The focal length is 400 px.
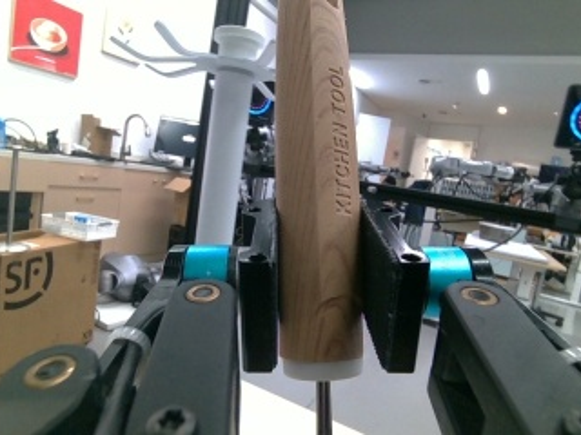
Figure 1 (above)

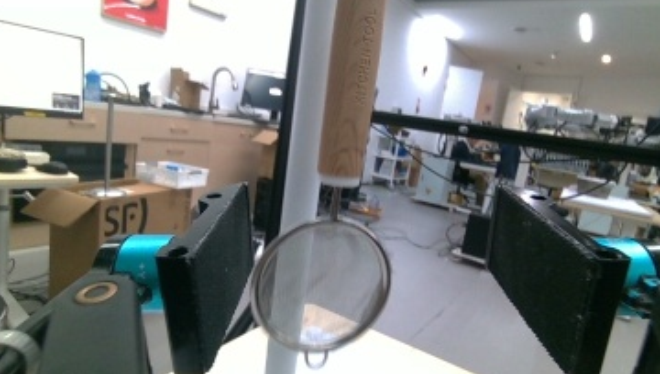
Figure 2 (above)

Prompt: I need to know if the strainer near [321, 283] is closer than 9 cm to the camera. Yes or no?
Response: no

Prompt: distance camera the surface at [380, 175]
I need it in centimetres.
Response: approximately 559 cm

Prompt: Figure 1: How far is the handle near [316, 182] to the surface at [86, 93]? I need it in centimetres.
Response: approximately 351 cm

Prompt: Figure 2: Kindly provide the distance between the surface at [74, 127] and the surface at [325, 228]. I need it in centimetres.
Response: approximately 249 cm

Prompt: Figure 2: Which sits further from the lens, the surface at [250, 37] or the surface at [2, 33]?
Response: the surface at [250, 37]

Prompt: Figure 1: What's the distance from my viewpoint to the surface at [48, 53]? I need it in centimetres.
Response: approximately 277 cm

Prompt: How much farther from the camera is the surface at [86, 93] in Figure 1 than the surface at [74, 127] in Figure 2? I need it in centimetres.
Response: 84 cm

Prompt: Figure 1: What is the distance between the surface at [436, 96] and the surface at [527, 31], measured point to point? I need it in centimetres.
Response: approximately 128 cm

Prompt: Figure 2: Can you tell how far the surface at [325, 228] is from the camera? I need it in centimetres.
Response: approximately 18 cm

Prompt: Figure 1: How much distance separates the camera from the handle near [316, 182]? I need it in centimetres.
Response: approximately 8 cm

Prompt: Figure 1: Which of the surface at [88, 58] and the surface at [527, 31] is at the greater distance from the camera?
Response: the surface at [527, 31]

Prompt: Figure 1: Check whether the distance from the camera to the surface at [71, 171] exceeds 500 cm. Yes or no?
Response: no

